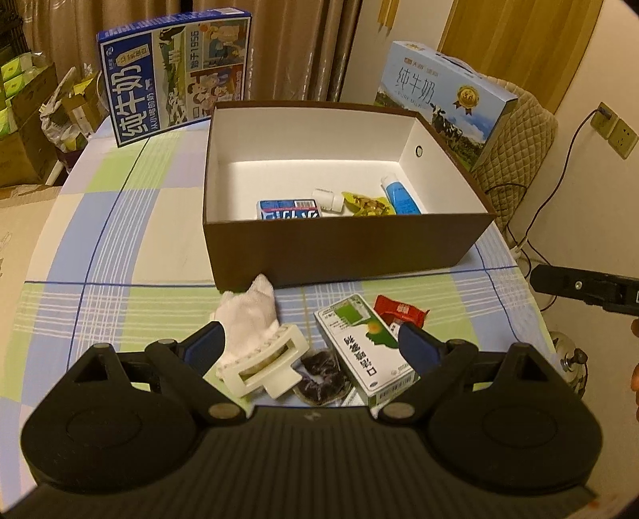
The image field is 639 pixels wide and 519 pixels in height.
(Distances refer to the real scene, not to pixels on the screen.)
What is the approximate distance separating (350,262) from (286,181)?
0.197 metres

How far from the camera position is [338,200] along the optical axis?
1.381 feet

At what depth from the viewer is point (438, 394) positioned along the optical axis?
65mm

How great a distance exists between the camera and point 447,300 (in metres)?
0.379

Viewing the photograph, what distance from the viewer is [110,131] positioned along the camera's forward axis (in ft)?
1.604

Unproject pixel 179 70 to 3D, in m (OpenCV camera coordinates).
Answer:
(-0.238, -0.328, 0.421)

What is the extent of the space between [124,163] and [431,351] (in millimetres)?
543

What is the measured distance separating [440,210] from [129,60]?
1.873 feet

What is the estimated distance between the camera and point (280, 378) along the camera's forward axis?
0.259 m

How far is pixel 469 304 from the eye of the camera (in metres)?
0.380

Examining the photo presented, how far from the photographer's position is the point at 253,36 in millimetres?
1100

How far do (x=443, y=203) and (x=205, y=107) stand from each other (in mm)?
478

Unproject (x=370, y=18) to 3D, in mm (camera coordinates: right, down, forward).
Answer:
(235, -957, 916)

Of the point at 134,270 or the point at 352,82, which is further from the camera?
the point at 352,82

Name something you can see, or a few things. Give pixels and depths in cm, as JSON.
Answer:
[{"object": "white cloth", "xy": [249, 315], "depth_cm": 27.7}, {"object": "cream hair clip", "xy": [264, 365], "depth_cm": 26.5}, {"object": "green-and-white carton", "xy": [366, 347], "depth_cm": 26.7}, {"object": "bench", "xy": [120, 224], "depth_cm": 36.6}, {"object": "dark scrunchie", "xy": [326, 377], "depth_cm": 26.5}, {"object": "brown box", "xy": [347, 252], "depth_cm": 31.7}]

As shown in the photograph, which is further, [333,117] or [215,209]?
[333,117]

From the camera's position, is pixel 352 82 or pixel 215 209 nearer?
pixel 215 209

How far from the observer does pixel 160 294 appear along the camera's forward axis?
0.320 meters
